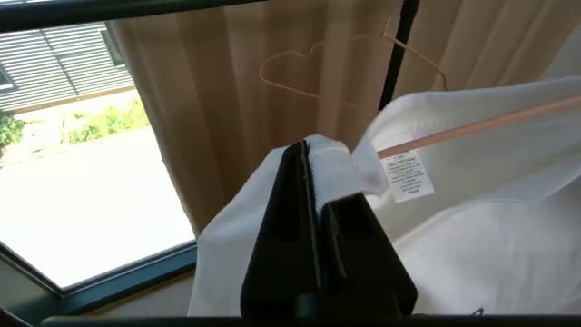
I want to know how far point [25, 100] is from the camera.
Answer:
roughly 712 mm
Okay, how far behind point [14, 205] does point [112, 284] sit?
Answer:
roughly 343 mm
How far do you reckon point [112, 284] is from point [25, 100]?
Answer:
roughly 848 mm
